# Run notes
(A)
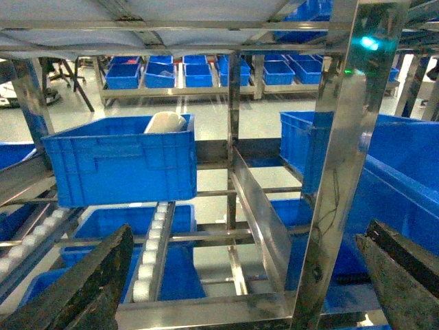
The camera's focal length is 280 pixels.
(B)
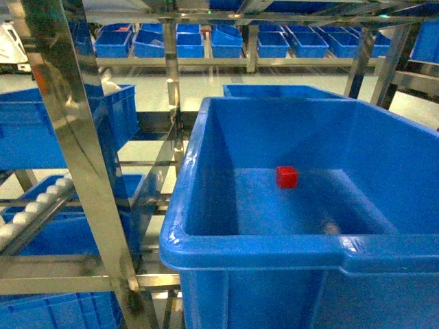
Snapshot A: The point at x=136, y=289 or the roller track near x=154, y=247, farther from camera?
the roller track near x=154, y=247

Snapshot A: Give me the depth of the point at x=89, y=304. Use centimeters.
roughly 7.3 centimeters

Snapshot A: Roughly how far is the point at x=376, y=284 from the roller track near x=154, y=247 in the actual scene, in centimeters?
roughly 45.8 centimeters

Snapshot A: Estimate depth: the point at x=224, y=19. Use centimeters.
roughly 39.2 centimeters

